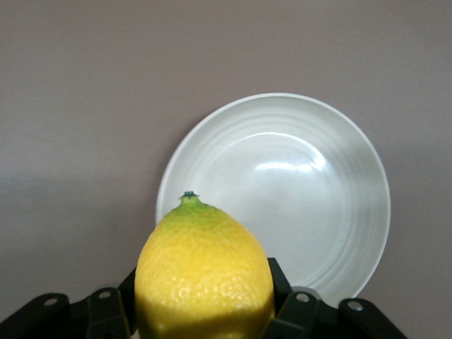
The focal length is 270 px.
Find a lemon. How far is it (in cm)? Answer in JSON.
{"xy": [205, 282], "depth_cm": 10.4}
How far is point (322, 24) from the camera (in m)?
0.251
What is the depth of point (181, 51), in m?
0.232
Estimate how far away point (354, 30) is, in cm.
25.6
